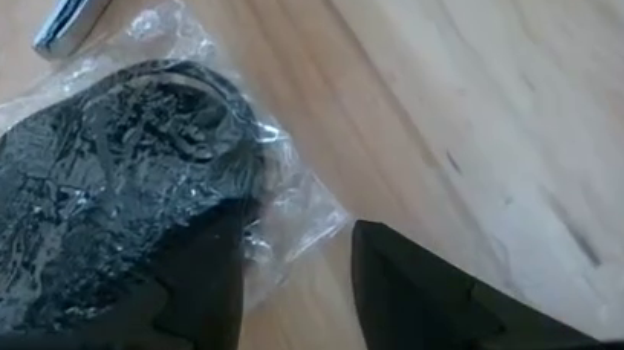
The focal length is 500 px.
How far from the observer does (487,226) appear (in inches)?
4.49

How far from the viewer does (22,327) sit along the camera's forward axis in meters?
0.120

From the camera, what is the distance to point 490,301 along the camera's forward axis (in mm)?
72

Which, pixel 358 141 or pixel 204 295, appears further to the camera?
pixel 358 141

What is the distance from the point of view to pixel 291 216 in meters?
0.124

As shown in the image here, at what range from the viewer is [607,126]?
0.116m

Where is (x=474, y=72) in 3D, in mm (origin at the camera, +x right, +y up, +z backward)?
(39, 25, -126)

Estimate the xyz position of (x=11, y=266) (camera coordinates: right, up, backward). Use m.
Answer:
(-0.080, -0.025, -0.124)

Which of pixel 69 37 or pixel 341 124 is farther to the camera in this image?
pixel 69 37

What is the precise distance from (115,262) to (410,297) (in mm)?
77

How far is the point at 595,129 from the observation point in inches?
4.58

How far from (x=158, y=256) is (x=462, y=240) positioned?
71mm

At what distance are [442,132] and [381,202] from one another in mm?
23

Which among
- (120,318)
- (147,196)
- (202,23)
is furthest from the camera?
(202,23)

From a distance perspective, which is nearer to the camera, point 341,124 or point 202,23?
point 341,124

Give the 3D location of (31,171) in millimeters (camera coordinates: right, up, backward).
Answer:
(-79, 1, -131)

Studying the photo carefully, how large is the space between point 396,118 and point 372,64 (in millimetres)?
17

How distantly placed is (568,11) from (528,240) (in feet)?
0.190

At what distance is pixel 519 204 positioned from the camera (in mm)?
114

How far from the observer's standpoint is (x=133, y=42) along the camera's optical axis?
153mm

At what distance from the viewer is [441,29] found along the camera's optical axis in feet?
0.432

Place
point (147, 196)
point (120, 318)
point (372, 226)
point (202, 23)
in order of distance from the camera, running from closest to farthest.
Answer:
1. point (120, 318)
2. point (372, 226)
3. point (147, 196)
4. point (202, 23)

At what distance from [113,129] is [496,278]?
101mm
